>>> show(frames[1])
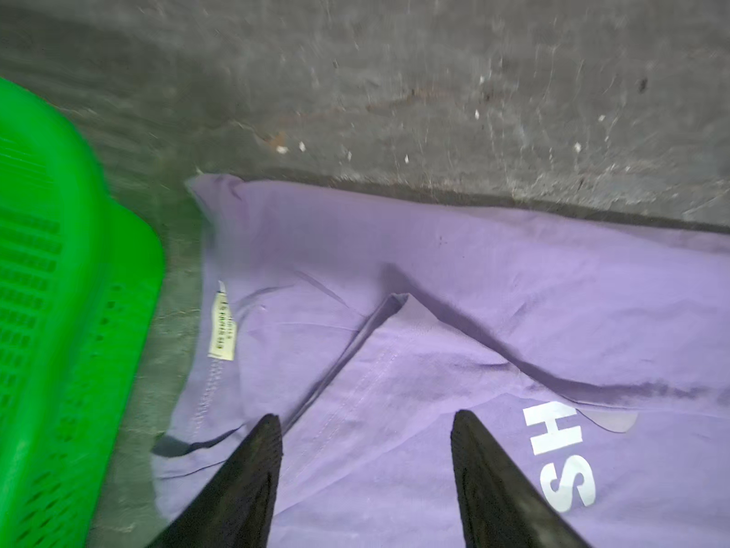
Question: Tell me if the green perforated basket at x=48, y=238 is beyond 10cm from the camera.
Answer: yes

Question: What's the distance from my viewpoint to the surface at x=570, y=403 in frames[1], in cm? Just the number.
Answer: 19.8

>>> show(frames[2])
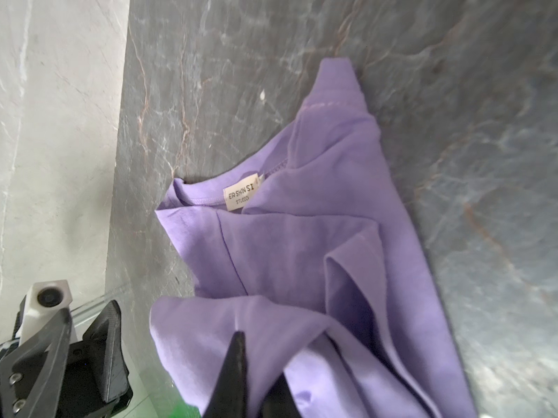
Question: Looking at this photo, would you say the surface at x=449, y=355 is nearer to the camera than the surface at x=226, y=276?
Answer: yes

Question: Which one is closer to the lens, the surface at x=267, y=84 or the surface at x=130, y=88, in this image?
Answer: surface at x=267, y=84

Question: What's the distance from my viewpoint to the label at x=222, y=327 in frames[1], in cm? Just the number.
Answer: 20.1

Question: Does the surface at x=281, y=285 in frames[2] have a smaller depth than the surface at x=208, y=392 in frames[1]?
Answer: yes

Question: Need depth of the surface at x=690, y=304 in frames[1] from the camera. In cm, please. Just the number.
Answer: 20.1

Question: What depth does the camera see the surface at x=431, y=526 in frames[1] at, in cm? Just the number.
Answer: 19.5

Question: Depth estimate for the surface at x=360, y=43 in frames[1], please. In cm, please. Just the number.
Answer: 21.4

